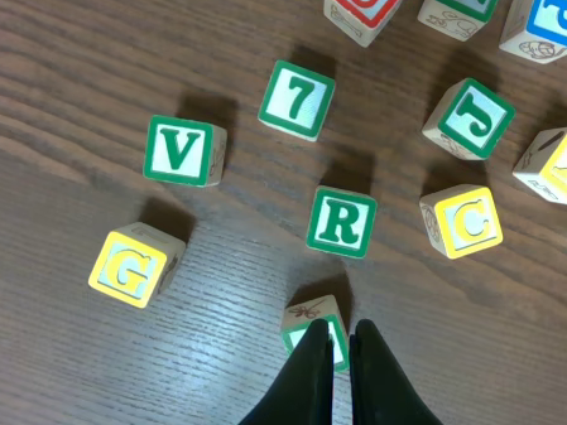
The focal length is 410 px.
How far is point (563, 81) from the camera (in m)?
0.229
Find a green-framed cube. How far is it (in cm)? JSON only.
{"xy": [299, 92], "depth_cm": 19.3}
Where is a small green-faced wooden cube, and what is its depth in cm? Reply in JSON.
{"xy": [318, 309], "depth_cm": 21.5}
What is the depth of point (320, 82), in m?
0.193
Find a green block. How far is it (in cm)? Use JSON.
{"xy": [185, 155], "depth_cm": 19.2}
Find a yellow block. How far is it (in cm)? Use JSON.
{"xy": [465, 211], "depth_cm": 20.1}
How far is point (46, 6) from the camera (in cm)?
21.2
